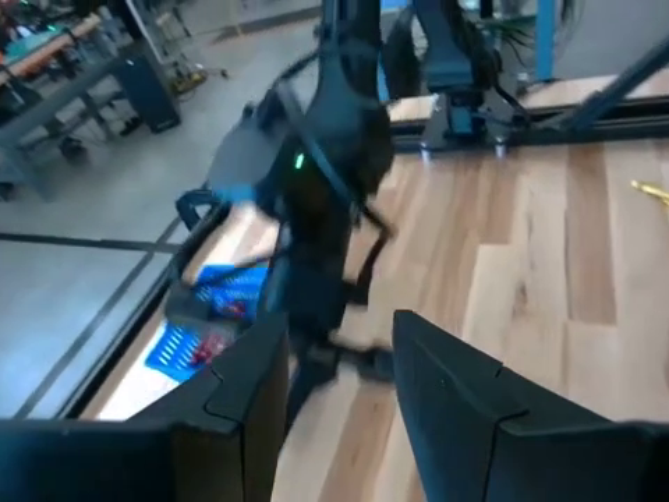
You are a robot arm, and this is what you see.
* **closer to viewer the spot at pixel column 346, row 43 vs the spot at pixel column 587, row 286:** spot at pixel column 346, row 43
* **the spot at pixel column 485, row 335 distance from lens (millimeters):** 457
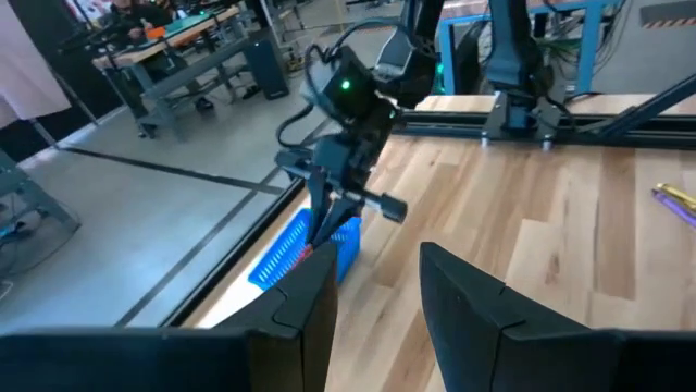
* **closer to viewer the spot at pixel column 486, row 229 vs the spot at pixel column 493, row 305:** spot at pixel column 493, row 305
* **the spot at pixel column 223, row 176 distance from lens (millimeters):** 2692
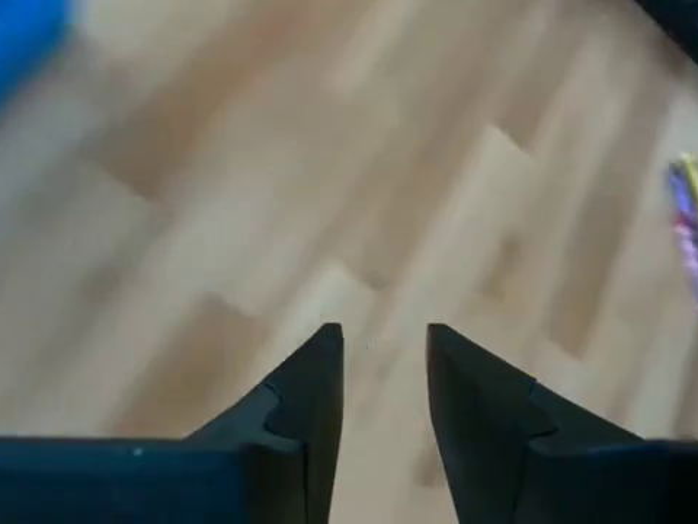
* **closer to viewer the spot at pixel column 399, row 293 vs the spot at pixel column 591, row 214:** spot at pixel column 399, row 293
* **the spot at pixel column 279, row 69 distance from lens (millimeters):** 261
